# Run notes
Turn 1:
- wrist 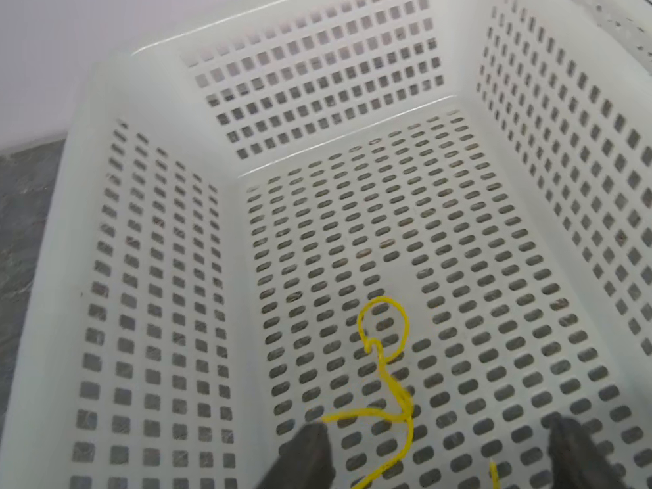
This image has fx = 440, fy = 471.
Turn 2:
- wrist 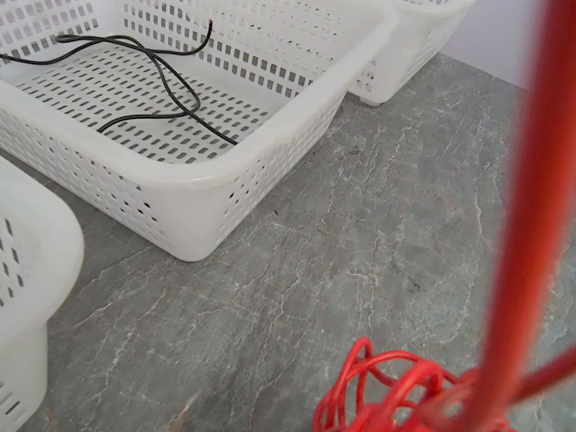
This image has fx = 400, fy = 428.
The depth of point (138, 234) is 11 in.
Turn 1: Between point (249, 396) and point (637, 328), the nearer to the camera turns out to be point (637, 328).
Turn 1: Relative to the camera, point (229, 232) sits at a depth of 13 in.
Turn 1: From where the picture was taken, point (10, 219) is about 17 in away.
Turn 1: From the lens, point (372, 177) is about 12 in away.
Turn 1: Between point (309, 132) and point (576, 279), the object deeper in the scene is point (309, 132).
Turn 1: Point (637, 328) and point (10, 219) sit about 18 in from each other.
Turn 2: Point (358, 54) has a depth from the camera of 10 in.
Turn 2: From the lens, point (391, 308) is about 10 in away.
